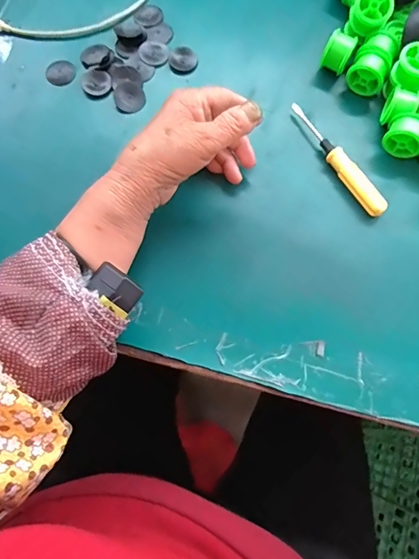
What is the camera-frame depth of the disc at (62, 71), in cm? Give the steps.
Edge pixels: (45, 73), (76, 73)
Actual size across the line of sight ≈ 3.0 cm
Size in pixels = 76 - 45 = 31 px
Focal length ≈ 430 px
Depth = focal length * actual size / size in pixels = 430 * 3.0 / 31 = 41.6 cm
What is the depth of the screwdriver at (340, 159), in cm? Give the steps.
Edge pixels: (292, 103), (383, 214)
Actual size across the line of sight ≈ 12.7 cm
Size in pixels = sqrt((383 - 292)^2 + (214 - 103)^2) = 144 px
Depth = focal length * actual size / size in pixels = 430 * 12.7 / 144 = 37.9 cm
